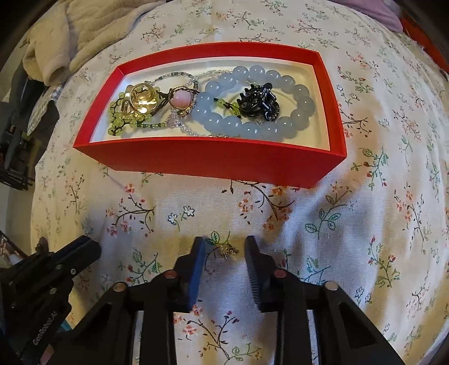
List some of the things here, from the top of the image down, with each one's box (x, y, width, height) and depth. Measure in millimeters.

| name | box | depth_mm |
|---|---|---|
| red box | [74, 42, 273, 146] | 86 |
| light blue bead bracelet | [191, 65, 125, 77] | 91 |
| black hair claw clip | [237, 83, 43, 38] | 87 |

